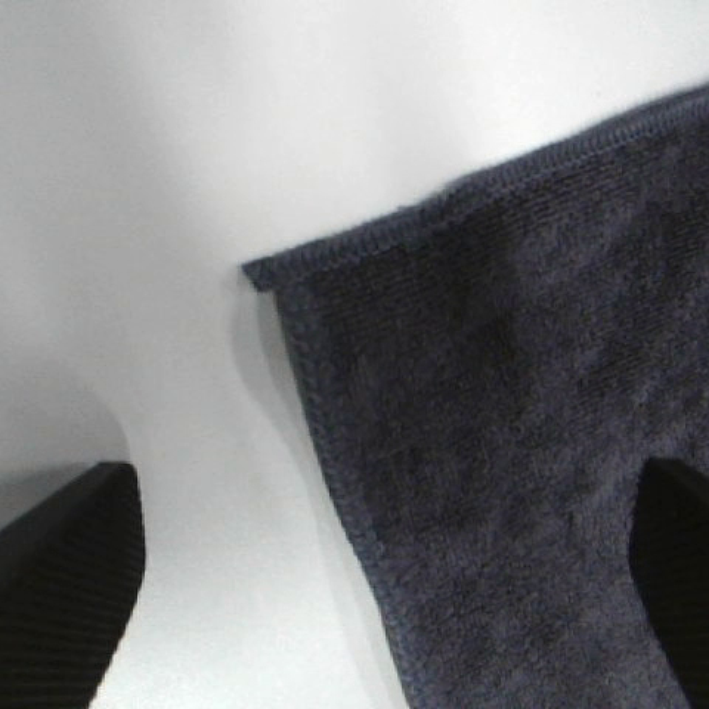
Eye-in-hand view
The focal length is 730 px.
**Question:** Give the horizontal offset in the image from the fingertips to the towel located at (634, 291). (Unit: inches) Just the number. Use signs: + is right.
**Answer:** 2.3

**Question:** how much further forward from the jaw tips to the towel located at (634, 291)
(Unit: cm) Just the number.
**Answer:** 5.7

